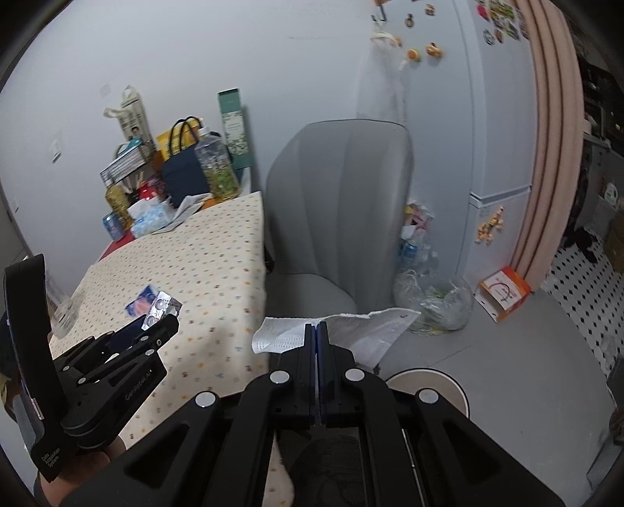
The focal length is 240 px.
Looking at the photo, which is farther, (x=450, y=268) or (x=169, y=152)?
(x=450, y=268)

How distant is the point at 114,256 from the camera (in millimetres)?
585

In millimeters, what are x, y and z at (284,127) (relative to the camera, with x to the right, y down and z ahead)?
(-117, -618, 924)

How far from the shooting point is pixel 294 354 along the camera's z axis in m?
0.096

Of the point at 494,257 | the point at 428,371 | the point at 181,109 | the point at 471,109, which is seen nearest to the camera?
the point at 428,371

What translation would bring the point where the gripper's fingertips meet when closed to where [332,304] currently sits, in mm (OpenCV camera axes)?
(57, 68, 543)

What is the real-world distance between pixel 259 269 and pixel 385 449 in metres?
0.378

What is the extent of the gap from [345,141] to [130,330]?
0.576m

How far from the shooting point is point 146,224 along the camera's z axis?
1.943 feet

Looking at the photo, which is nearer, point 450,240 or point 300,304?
point 300,304

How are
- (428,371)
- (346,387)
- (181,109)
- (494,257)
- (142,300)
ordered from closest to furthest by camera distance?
(346,387), (142,300), (428,371), (181,109), (494,257)

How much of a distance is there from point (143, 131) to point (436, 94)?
3.934ft

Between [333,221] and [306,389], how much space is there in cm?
58.2

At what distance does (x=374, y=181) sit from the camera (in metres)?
0.445

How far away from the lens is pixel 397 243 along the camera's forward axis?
0.400m

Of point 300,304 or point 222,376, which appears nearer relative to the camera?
point 222,376

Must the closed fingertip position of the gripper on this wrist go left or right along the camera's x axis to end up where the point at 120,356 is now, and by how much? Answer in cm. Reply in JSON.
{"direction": "left", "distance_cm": 12.7}

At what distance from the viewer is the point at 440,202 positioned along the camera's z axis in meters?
0.914

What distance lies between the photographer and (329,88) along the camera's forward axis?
0.840 m

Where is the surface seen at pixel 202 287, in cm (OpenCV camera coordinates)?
(-18.1, 3.3, 36.7)

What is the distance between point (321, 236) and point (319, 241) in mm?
18

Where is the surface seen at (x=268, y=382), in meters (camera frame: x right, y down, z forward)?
(-0.015, 0.039, 0.075)

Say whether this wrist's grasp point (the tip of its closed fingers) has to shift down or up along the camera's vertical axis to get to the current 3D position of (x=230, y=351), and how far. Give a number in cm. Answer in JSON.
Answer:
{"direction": "down", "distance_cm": 6.5}

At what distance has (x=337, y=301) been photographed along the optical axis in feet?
2.222

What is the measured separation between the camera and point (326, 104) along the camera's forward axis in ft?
2.910

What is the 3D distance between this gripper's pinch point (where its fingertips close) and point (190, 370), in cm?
21.4

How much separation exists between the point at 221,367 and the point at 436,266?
1.107 m
